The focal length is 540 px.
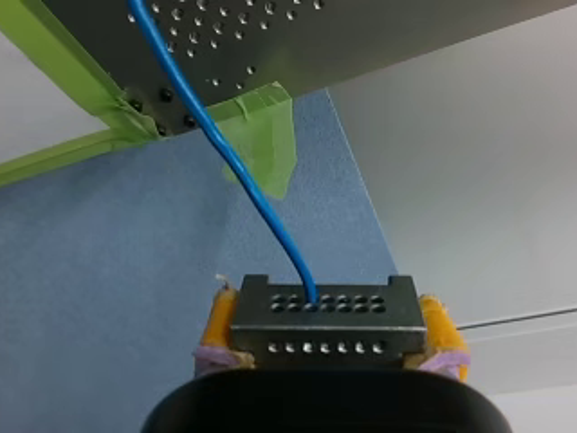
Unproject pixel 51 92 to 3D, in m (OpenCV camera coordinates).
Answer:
(-0.187, -0.097, 0.446)

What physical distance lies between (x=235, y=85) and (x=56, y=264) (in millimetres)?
379

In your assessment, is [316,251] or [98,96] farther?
[316,251]

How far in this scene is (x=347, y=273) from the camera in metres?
0.684

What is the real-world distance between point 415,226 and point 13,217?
0.525 metres

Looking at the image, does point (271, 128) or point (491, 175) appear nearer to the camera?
point (271, 128)

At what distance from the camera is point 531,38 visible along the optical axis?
25.83 inches

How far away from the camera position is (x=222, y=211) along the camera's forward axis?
0.642 metres

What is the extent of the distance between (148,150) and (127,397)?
37.4 cm

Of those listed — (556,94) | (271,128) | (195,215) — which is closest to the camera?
(271,128)

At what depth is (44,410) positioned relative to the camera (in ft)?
2.580

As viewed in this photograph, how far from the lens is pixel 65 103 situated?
1.494 ft

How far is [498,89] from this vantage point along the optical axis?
0.721 metres

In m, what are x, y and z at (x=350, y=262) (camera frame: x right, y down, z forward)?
(0.078, 0.058, 0.677)

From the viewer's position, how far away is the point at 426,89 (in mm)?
714

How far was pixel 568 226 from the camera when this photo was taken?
72.2cm

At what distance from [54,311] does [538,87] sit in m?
0.695
